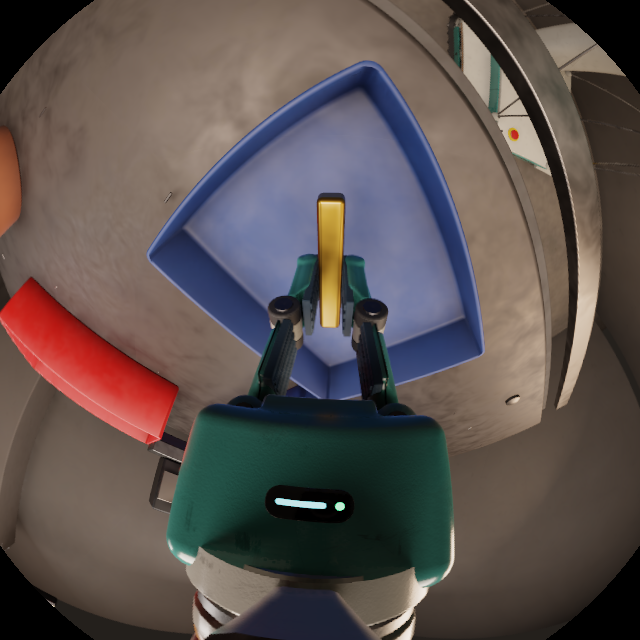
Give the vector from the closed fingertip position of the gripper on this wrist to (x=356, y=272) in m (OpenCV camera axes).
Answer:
(0.013, -0.005, -0.013)

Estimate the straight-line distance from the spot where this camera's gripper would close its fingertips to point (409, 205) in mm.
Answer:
100

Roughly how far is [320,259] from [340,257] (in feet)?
0.036

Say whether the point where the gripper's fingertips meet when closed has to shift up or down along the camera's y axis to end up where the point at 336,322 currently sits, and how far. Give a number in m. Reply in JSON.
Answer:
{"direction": "down", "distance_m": 0.022}

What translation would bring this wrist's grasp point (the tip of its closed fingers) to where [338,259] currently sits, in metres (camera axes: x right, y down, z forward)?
(0.004, -0.012, -0.012)

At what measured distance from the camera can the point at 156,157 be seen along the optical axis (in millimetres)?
137

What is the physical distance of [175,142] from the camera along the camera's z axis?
0.130 metres

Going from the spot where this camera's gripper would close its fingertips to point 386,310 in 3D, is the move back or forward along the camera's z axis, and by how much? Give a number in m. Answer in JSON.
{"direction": "back", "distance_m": 0.035}

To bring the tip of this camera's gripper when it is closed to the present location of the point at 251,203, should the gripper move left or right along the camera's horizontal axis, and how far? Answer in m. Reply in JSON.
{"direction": "left", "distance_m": 0.062}

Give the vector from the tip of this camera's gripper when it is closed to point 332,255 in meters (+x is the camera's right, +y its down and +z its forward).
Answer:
(0.001, -0.014, -0.013)

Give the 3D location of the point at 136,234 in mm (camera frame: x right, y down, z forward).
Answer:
(-201, -94, 192)

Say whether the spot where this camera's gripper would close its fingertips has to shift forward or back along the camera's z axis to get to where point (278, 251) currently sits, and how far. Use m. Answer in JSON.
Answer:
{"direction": "forward", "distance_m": 0.068}

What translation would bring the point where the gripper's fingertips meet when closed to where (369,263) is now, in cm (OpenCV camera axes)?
(3.9, -3.1, 7.1)

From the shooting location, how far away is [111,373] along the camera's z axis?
0.336 m

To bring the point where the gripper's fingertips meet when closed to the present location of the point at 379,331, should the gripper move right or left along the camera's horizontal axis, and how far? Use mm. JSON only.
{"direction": "right", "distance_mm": 20}

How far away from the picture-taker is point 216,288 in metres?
0.201

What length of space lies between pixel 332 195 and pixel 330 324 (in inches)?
3.34

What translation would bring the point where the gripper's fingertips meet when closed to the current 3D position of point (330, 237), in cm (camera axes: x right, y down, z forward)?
(-0.1, -2.2, -2.1)

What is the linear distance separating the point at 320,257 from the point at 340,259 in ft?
0.035

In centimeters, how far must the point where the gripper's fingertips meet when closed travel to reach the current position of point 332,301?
1.3
